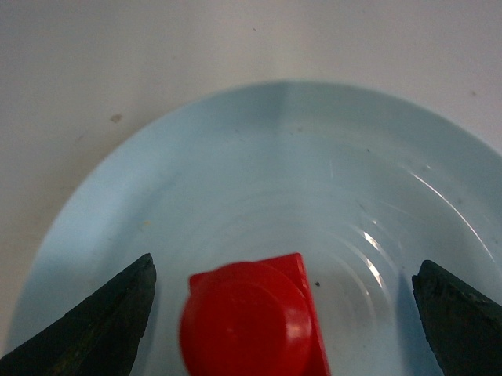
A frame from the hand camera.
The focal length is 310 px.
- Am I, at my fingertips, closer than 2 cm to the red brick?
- no
